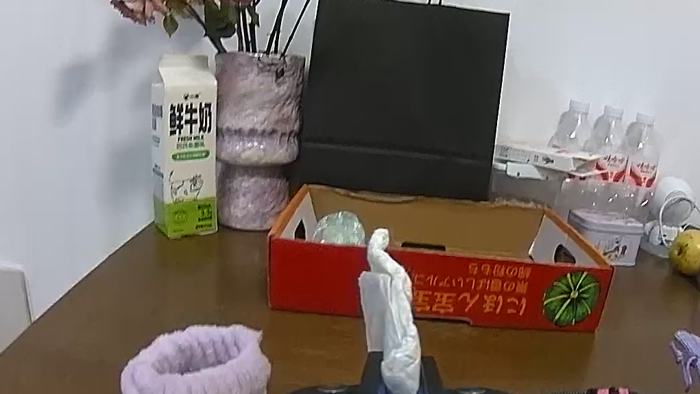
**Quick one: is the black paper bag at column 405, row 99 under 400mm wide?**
Yes

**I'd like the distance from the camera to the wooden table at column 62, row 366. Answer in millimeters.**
325mm

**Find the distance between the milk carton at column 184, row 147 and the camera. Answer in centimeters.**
59.5cm

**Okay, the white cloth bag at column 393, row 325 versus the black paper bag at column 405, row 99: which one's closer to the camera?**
The white cloth bag

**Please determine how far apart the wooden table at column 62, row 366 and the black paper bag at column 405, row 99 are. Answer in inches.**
19.8in

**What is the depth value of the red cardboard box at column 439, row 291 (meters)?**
0.464m

